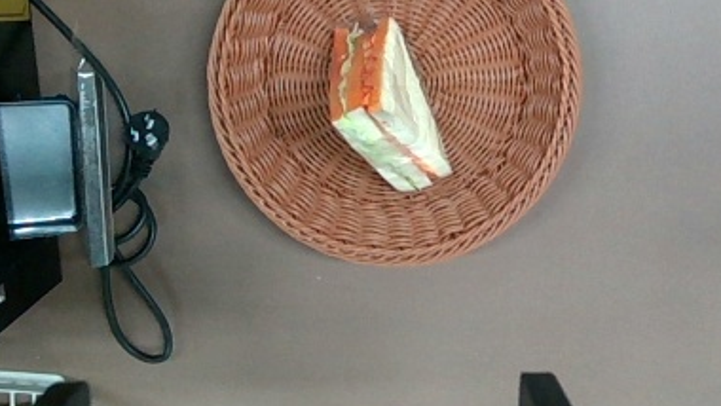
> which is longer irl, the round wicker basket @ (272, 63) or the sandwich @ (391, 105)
The round wicker basket
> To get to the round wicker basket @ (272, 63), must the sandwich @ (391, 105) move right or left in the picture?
Left
